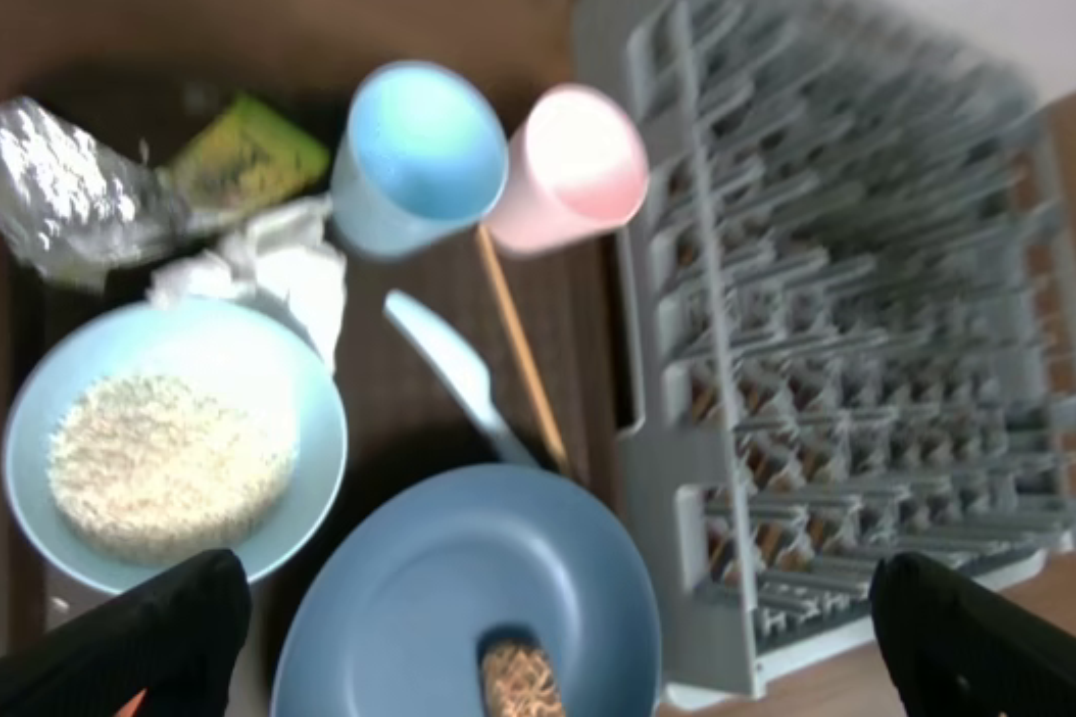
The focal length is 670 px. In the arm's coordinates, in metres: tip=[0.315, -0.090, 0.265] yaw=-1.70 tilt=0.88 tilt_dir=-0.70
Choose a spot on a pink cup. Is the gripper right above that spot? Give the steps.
Pink cup: at (576, 174)
Where the gripper would land: (269, 541)
Offset right in the image ≈ 0.138 m
Offset up in the image ≈ 0.202 m
Image right, in the arm's axes = (cos(yaw), sin(yaw)) = (cos(-1.70), sin(-1.70)) = (-0.129, -0.992)
Image up, in the arm's axes = (-sin(yaw), cos(yaw)) = (0.992, -0.129)
Move = offset right × image right + offset up × image up = 0.138 × (-0.129, -0.992) + 0.202 × (0.992, -0.129) = (0.183, -0.163) m
Goal = tip + move = (0.315, -0.090) + (0.183, -0.163) = (0.498, -0.253) m
Distance to move = √(0.183² + (-0.163)²) = 0.245 m
Lined up (within 0.02 m)? 0.245 ≥ 0.02, so no
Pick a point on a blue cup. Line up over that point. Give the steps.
Blue cup: at (419, 178)
Where the gripper would land: (269, 541)
Offset right in the image ≈ 0.048 m
Offset up in the image ≈ 0.175 m
Image right, in the arm's axes = (cos(yaw), sin(yaw)) = (cos(-1.70), sin(-1.70)) = (-0.129, -0.992)
Image up, in the arm's axes = (-sin(yaw), cos(yaw)) = (0.992, -0.129)
Move = offset right × image right + offset up × image up = 0.048 × (-0.129, -0.992) + 0.175 × (0.992, -0.129) = (0.167, -0.070) m
Goal = tip + move = (0.315, -0.090) + (0.167, -0.070) = (0.482, -0.160) m
Distance to move = √(0.167² + (-0.070)²) = 0.181 m
Lined up already (within 0.02 m)? 0.181 ≥ 0.02, so no
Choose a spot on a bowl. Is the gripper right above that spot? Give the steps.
Bowl: at (209, 342)
Where the gripper would land: (269, 541)
Offset right in the image ≈ -0.033 m
Offset up in the image ≈ 0.082 m
Image right, in the arm's axes = (cos(yaw), sin(yaw)) = (cos(-1.70), sin(-1.70)) = (-0.129, -0.992)
Image up, in the arm's axes = (-sin(yaw), cos(yaw)) = (0.992, -0.129)
Move = offset right × image right + offset up × image up = -0.033 × (-0.129, -0.992) + 0.082 × (0.992, -0.129) = (0.086, 0.022) m
Goal = tip + move = (0.315, -0.090) + (0.086, 0.022) = (0.401, -0.068) m
Distance to move = √(0.086² + 0.022²) = 0.089 m
Lined up (within 0.02 m)? 0.089 ≥ 0.02, so no
